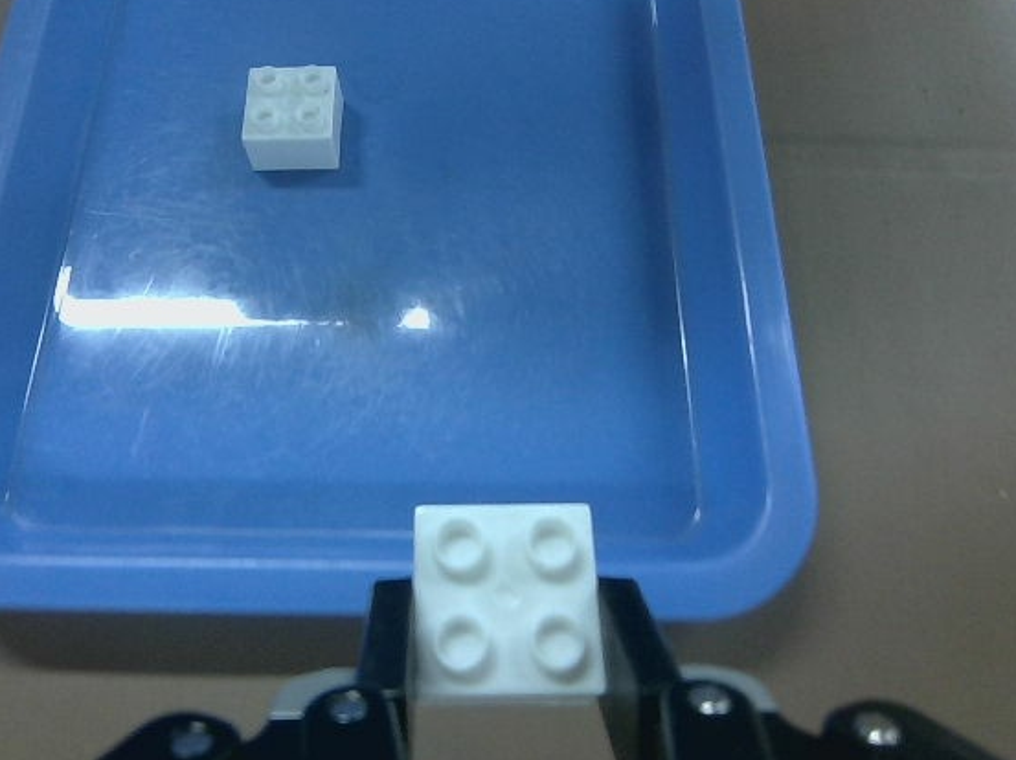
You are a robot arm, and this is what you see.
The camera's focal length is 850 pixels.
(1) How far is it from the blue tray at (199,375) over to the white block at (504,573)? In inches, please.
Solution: 6.6 inches
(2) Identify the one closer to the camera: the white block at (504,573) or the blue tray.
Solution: The white block
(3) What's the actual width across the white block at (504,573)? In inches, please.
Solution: 1.2 inches
